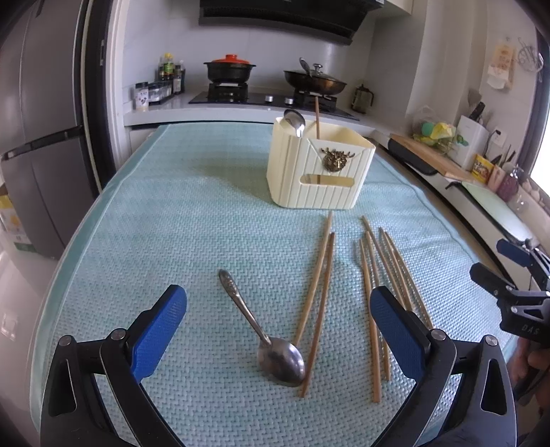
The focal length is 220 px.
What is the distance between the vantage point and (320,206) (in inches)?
15.00

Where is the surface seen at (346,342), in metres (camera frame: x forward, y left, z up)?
(0.199, -0.075, -0.125)

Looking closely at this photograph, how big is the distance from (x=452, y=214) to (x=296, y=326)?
571mm

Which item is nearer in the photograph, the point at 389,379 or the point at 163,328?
the point at 163,328

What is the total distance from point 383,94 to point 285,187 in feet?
3.789

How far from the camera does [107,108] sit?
53.1 cm

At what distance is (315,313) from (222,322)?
101 mm

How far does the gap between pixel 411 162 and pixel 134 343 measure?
0.818 m

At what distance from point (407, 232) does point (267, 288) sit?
0.302 m

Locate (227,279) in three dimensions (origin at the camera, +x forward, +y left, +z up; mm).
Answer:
(239, 54, -62)

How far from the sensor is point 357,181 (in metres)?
0.357

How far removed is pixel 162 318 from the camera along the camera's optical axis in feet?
0.263

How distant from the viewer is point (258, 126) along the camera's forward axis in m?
0.723

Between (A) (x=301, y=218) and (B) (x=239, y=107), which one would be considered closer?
(A) (x=301, y=218)

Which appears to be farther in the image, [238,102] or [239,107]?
[238,102]

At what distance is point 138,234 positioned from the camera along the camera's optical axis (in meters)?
0.279

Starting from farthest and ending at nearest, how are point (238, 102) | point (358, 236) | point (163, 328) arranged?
point (238, 102) > point (358, 236) > point (163, 328)

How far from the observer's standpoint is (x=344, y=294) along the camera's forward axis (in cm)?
24.9

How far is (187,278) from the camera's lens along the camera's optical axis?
0.241 meters

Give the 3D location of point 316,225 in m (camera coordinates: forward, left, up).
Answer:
(0.345, -0.066, -0.003)

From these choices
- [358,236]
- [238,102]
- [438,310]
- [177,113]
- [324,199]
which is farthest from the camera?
[238,102]

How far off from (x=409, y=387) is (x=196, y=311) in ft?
0.817

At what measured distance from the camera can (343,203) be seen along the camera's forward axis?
384 mm
